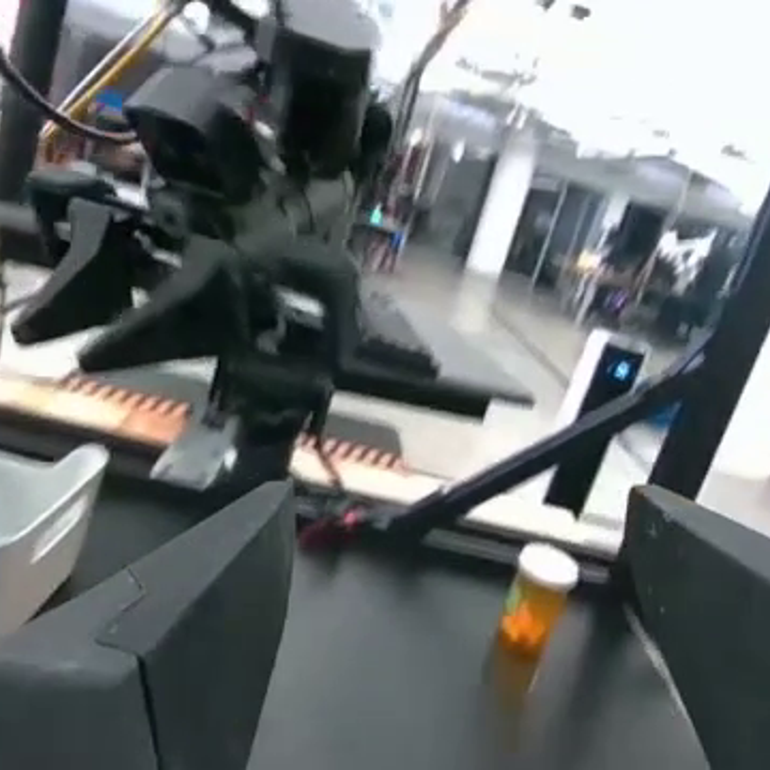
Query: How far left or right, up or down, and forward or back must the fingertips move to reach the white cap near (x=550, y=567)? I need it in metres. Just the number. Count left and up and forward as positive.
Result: -0.100, -0.245, 0.345
